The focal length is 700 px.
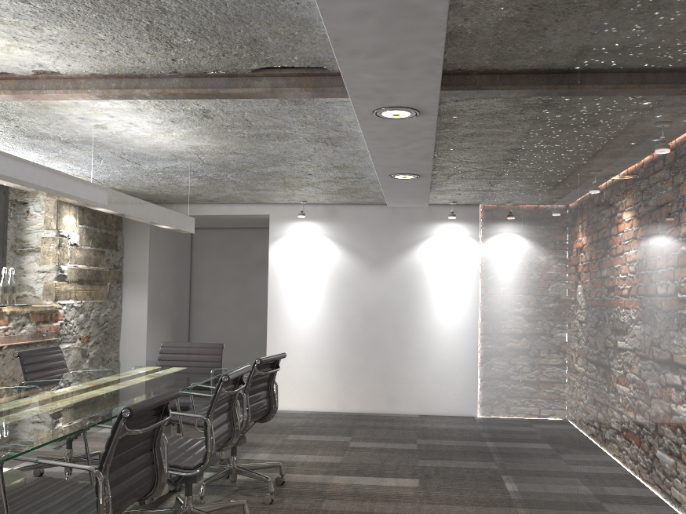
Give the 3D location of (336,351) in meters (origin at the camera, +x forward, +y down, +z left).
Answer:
(7.16, 0.97, 0.07)

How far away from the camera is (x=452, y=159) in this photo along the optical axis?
4.80m

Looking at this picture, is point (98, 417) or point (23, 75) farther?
point (23, 75)

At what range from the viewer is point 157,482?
2668 mm

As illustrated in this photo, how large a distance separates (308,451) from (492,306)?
1891 mm

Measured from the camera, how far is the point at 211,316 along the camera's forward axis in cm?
872

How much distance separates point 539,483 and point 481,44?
2111mm

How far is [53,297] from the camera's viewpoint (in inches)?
240

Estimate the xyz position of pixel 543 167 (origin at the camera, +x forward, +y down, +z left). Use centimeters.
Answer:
(342, -44, -99)

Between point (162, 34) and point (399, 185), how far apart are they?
2750 millimetres

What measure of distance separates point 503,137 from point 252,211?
3764 mm

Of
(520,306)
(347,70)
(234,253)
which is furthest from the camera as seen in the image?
(234,253)

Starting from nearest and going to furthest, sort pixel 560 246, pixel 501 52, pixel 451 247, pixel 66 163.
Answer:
pixel 501 52 < pixel 560 246 < pixel 66 163 < pixel 451 247

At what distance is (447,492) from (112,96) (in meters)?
2.95

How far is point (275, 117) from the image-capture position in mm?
3751

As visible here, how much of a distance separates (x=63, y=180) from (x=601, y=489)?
8.44 ft

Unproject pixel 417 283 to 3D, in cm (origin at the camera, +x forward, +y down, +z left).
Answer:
(711, 27, -76)

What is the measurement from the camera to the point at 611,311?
2.17 metres

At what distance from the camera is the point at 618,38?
7.04 feet

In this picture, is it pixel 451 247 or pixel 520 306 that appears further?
pixel 451 247

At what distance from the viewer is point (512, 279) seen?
452cm

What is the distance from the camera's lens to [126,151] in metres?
4.76

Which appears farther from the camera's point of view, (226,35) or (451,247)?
(451,247)
